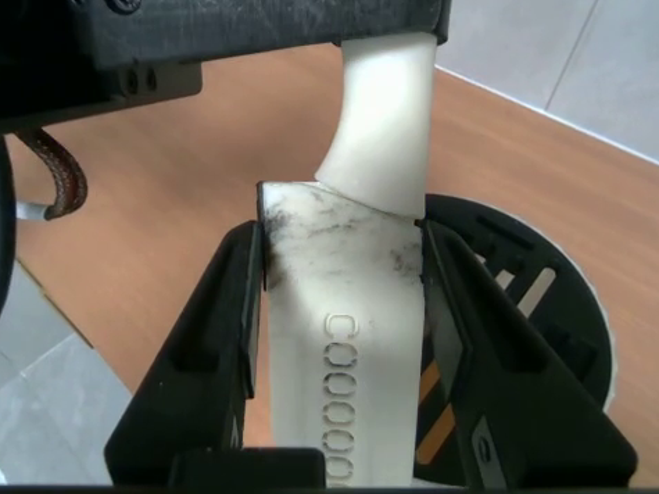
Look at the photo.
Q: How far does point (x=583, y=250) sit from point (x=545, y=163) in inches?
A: 5.4 inches
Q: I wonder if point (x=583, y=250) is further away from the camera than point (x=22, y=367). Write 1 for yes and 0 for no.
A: 0
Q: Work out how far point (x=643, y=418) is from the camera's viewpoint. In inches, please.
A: 14.8 inches
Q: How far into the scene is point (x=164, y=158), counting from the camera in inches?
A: 22.8 inches
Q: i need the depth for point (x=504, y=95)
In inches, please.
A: 24.1 inches
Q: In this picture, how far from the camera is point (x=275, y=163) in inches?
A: 22.5 inches
